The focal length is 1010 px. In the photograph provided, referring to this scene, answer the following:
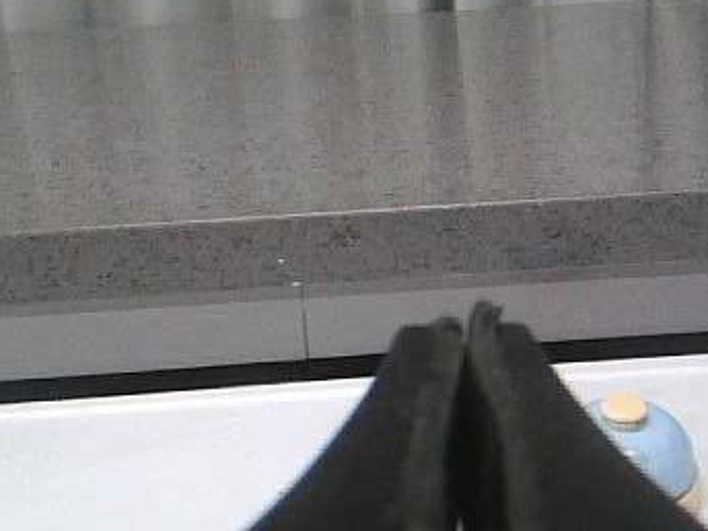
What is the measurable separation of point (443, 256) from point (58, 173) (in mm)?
247

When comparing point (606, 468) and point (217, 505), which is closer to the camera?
point (606, 468)

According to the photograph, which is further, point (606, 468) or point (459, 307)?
point (459, 307)

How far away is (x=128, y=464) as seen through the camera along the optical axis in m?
0.503

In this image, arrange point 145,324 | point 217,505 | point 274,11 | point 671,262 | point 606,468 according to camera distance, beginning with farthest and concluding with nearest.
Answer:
point 274,11, point 145,324, point 671,262, point 217,505, point 606,468

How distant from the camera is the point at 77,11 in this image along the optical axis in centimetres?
116.6

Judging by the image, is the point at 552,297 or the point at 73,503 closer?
the point at 73,503

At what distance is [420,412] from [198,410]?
0.455 m

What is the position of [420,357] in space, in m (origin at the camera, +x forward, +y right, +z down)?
(0.113, 0.007, 0.010)

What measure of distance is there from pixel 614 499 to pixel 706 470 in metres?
0.400

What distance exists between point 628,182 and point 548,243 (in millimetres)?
56

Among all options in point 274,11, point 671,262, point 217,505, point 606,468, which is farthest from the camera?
point 274,11

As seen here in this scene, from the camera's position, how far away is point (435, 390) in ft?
0.347

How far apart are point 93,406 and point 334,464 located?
489 millimetres

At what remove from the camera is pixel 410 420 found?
0.321ft

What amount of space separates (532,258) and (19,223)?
0.265 meters

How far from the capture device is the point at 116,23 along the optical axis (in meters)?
1.167

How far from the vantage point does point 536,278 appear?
52.7 centimetres

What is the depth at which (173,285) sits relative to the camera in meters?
0.536

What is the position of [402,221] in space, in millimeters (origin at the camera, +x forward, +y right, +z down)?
(515, 25, -22)

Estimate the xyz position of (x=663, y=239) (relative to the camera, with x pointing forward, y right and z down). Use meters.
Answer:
(0.512, 0.160, -0.013)

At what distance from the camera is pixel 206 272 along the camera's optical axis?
53.2 centimetres

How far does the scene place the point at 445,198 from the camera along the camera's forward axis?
0.522m
